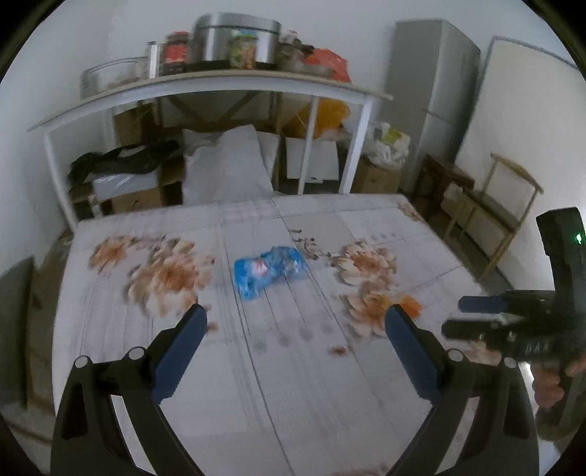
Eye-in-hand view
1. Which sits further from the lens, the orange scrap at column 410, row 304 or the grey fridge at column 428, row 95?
The grey fridge is more distant.
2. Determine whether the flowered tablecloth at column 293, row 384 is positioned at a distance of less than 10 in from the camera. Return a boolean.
True
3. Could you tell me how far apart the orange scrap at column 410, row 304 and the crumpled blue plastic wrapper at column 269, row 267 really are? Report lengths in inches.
~7.3 in
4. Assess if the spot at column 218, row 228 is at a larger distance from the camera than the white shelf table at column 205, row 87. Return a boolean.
False
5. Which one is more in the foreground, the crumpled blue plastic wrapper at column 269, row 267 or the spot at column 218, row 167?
the crumpled blue plastic wrapper at column 269, row 267
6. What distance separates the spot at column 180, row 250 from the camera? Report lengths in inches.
Approximately 11.5 in.
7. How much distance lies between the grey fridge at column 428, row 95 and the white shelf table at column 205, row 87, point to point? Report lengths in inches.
Around 63.0 in.
